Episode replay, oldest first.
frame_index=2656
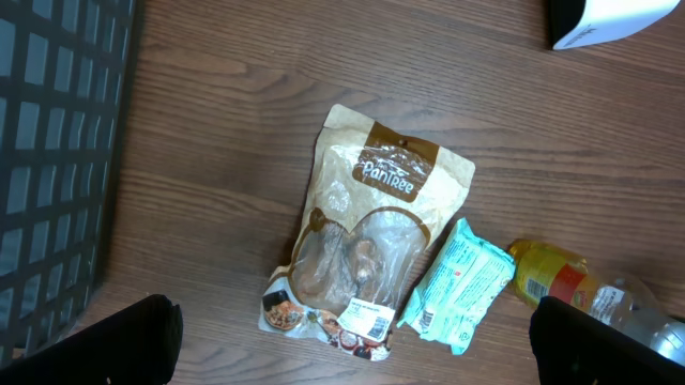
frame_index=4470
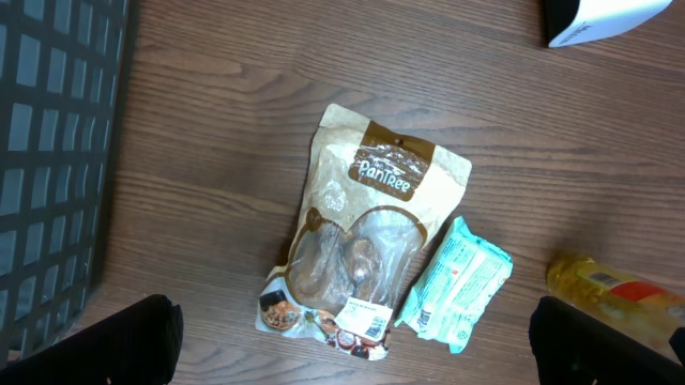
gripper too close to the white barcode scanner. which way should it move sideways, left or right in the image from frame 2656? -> Left
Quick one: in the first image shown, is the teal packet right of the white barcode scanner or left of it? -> Left
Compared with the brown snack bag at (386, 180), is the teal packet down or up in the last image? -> Down
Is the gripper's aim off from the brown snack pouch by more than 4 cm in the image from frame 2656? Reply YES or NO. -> YES
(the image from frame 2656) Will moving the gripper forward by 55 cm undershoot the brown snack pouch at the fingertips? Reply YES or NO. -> NO
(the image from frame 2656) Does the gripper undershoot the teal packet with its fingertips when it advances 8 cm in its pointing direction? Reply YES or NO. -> YES
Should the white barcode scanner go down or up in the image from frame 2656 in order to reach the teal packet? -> Down
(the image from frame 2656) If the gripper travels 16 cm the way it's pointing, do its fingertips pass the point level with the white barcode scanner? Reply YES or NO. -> NO
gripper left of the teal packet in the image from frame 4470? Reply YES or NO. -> YES
